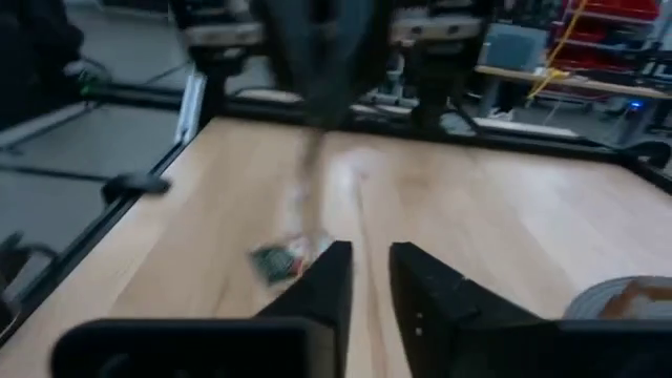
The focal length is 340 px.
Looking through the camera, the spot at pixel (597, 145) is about 0.63 m away.
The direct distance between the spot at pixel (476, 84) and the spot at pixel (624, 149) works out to 1.69 m.
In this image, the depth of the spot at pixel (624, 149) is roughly 0.61 m.
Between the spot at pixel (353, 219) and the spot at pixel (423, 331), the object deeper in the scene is the spot at pixel (353, 219).
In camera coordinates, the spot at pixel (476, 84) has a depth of 2.15 m.
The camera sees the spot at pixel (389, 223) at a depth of 0.36 m.
